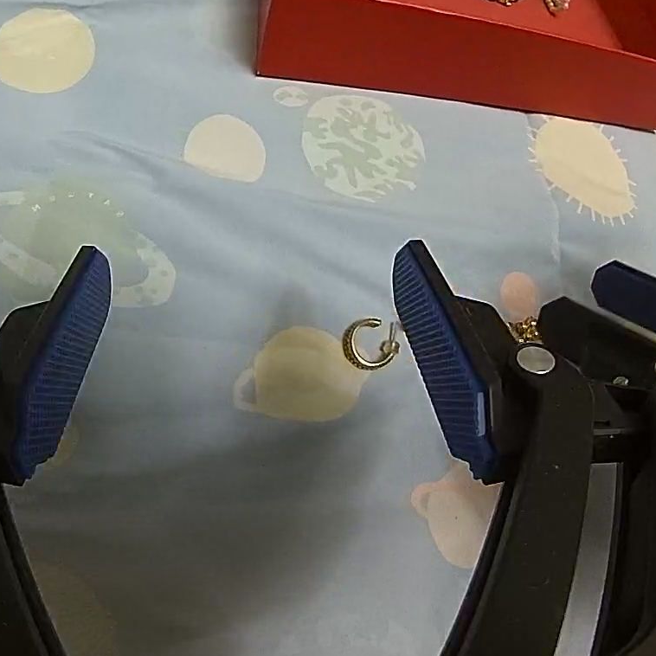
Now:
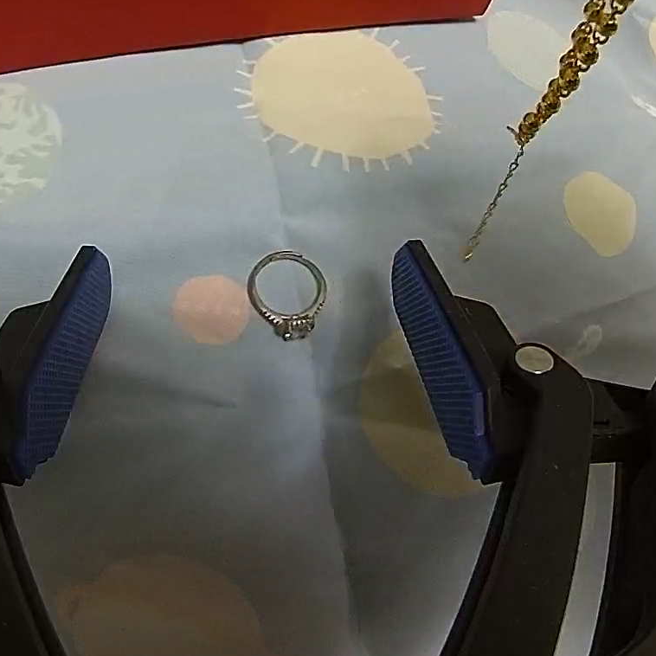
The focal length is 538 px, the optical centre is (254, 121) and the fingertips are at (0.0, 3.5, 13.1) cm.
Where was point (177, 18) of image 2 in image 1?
[480, 82]
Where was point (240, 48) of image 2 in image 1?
[526, 118]
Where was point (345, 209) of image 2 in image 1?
[590, 245]
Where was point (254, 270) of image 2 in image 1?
[542, 275]
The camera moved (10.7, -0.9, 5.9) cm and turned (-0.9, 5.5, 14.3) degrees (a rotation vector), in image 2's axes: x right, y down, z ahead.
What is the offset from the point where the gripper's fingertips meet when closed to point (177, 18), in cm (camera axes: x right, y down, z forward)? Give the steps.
Match in image 1: (480, 82)
Lens distortion: too large to triangulate
Depth ≈ 17.1 cm
Right of the camera = (x - centre x) × depth / focal length = (177 - 254) × 17.1 / 538 = -2.4 cm
Down from the camera = (y - centre y) × depth / focal length = (18 - 121) × 17.1 / 538 = -3.3 cm
Offset = (right, down, depth) - fingertips = (-2.4, -3.3, 17.1) - (0.0, 3.5, 13.1) = (-2.4, -6.8, 4.0) cm
Would closing now pinch that exact spot? no
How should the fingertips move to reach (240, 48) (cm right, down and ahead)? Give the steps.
Match in image 1: (526, 118)
Lens distortion: too large to triangulate
Depth ≈ 18.6 cm
Right of the camera = (x - centre x) × depth / focal length = (240 - 254) × 18.6 / 538 = -0.5 cm
Down from the camera = (y - centre y) × depth / focal length = (48 - 121) × 18.6 / 538 = -2.5 cm
Offset = (right, down, depth) - fingertips = (-0.5, -2.5, 18.6) - (0.0, 3.5, 13.1) = (-0.5, -6.0, 5.5) cm
Would closing now pinch that exact spot? no
